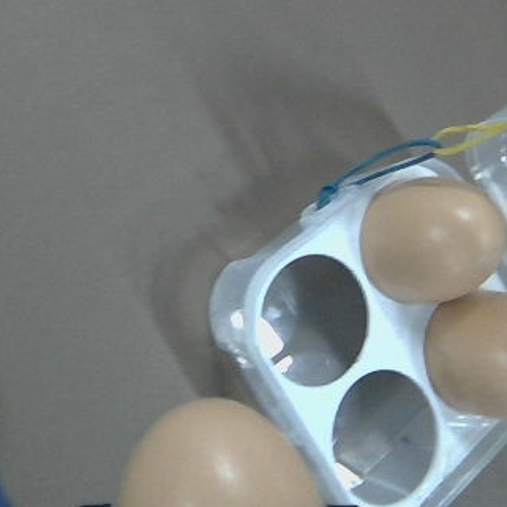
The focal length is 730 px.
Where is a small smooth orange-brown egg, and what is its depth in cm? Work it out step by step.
Location: (210, 466)
Edges: (130, 461), (304, 461)
Span in pixels = 304 - 130 = 174 px
True span ≈ 3.6 cm
Distance = focal length * true span / span in pixels = 730 * 3.6 / 174 = 15.1 cm
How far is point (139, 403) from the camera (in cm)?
24.8
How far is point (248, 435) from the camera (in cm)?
14.8
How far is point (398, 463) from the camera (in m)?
0.257
